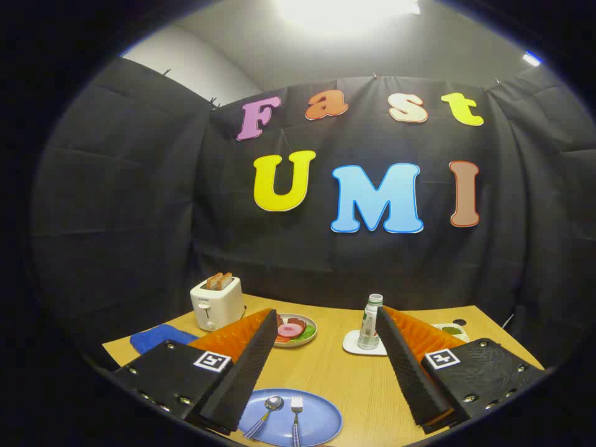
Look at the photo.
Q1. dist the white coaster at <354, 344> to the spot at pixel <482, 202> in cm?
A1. 76.4

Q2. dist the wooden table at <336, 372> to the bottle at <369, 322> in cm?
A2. 18.1

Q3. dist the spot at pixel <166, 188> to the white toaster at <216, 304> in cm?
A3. 75.1

